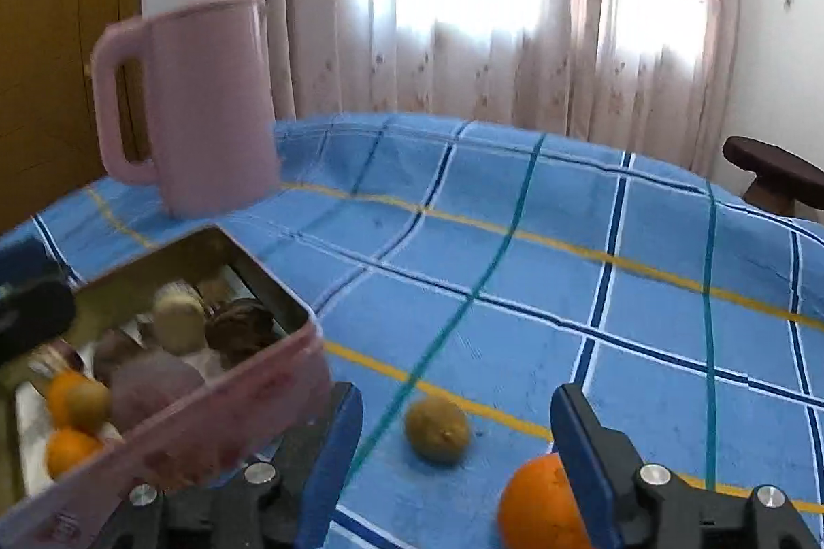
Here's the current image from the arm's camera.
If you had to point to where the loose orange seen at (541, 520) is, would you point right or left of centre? right
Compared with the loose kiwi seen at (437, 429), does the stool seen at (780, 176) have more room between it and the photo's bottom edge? yes
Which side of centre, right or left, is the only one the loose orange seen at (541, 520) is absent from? left
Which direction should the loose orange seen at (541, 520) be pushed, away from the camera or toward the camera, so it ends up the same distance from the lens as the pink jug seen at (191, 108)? away from the camera
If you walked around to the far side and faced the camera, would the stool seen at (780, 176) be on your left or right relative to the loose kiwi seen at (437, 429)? left
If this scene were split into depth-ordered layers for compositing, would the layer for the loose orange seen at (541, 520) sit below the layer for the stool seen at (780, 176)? no
